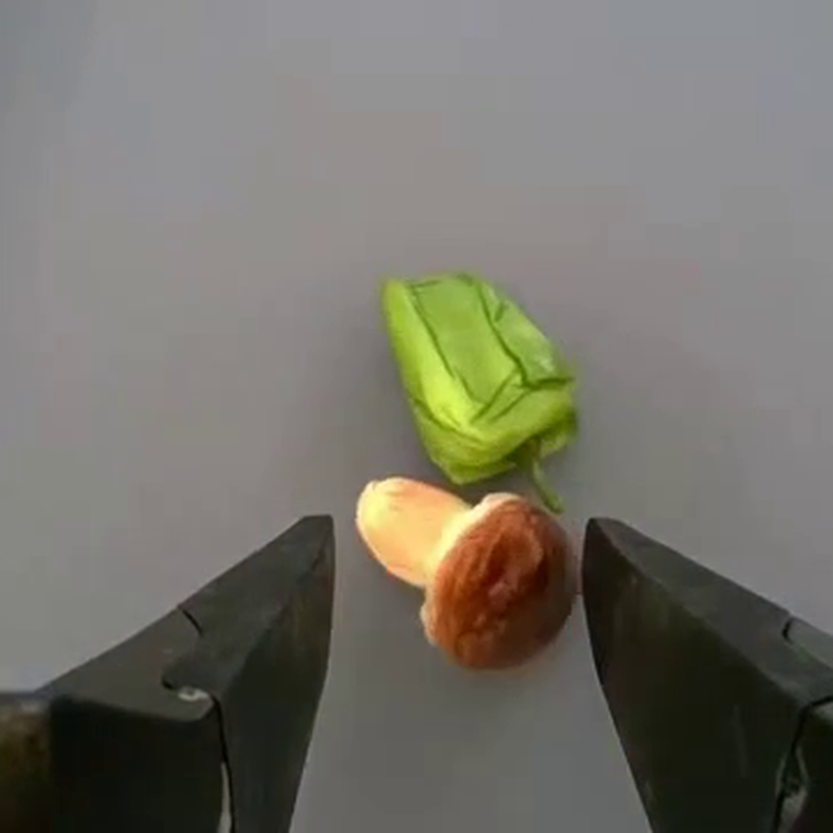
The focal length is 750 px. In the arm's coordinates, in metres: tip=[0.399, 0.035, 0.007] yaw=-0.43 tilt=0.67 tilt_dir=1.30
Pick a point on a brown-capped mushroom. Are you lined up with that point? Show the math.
Brown-capped mushroom: at (482, 554)
Where the gripper would land if lowered straight down: (462, 554)
Offset right in the picture ≈ 0.002 m
Offset up in the picture ≈ 0.000 m
Picture right, in the arm's axes = (cos(yaw), sin(yaw)) = (cos(-0.43), sin(-0.43)) = (0.909, -0.417)
Picture up, in the arm's axes = (-sin(yaw), cos(yaw)) = (0.417, 0.909)
Move = offset right * picture right + offset up * picture up = 0.002 * (0.909, -0.417) + 0.000 * (0.417, 0.909) = (0.002, -0.001) m
Goal = tip + move = (0.399, 0.035) + (0.002, -0.001) = (0.401, 0.034) m
Length of the move = sqrt(0.002^2 + (-0.001)^2) = 0.002 m
Lined up (within 0.02 m)? 0.002 < 0.02, so yes
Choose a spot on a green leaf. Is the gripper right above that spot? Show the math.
Green leaf: at (487, 373)
Where the gripper would land if lowered straight down: (462, 554)
Offset right in the picture ≈ 0.004 m
Offset up in the picture ≈ 0.027 m
Picture right, in the arm's axes = (cos(yaw), sin(yaw)) = (cos(-0.43), sin(-0.43)) = (0.909, -0.417)
Picture up, in the arm's axes = (-sin(yaw), cos(yaw)) = (0.417, 0.909)
Move = offset right * picture right + offset up * picture up = 0.004 * (0.909, -0.417) + 0.027 * (0.417, 0.909) = (0.015, 0.023) m
Goal = tip + move = (0.399, 0.035) + (0.015, 0.023) = (0.414, 0.058) m
Length of the move = sqrt(0.015^2 + 0.023^2) = 0.027 m
Lined up (within 0.02 m)? 0.027 >= 0.02, so no
